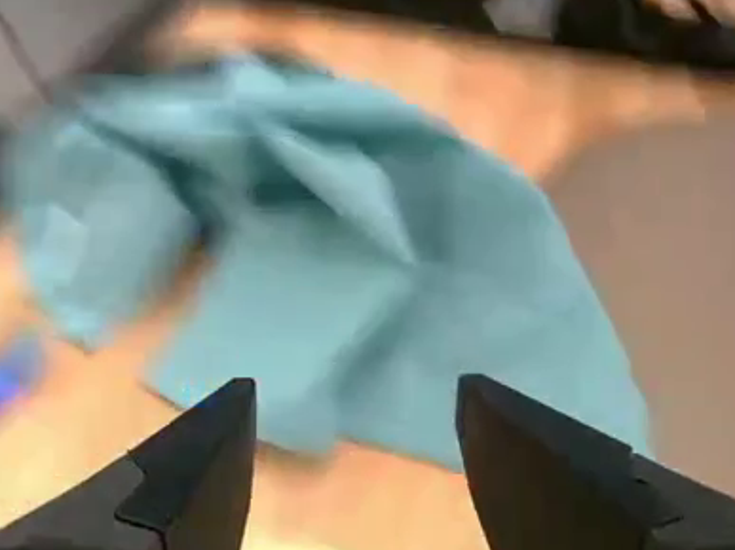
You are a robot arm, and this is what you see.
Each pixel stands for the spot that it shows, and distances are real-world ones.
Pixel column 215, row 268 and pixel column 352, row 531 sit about 0.159 meters from each other.
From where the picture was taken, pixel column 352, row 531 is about 0.275 meters away.
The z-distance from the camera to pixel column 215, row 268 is 0.341 meters.
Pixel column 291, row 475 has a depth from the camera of 0.289 meters.
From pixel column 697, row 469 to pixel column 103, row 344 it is 0.312 meters.
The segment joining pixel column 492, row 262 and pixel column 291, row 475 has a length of 0.172 meters.
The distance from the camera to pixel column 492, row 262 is 0.373 meters.
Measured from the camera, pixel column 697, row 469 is 0.311 meters away.
